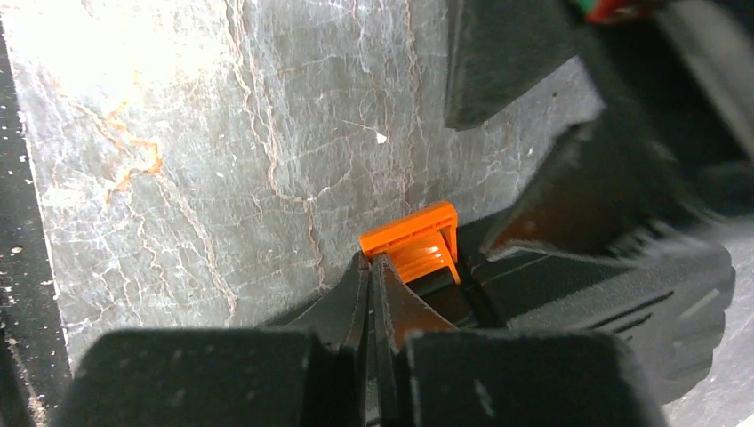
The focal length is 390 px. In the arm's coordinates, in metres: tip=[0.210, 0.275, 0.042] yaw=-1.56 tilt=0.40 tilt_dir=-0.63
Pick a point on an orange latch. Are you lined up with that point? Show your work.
Orange latch: pixel (414, 239)
Where the gripper would land: (354, 213)
Gap right in the image ≈ 0.015 m
Gap up in the image ≈ 0.011 m (measured parallel to the ground, though from here the point appears below the landing spot)
Image right, in the arm's axes = (cos(yaw), sin(yaw)) = (cos(-1.56), sin(-1.56)) = (0.011, -1.000)
Image up, in the arm's axes = (-sin(yaw), cos(yaw)) = (1.000, 0.011)
Move = gap right × image right + gap up × image up = 0.015 × (0.011, -1.000) + 0.011 × (1.000, 0.011) = (0.011, -0.015) m
New position = tip + move = (0.210, 0.275) + (0.011, -0.015) = (0.221, 0.260) m
Distance to move = √(0.011² + (-0.015)²) = 0.019 m
Lined up (within 0.02 m)? 0.019 < 0.02, so yes
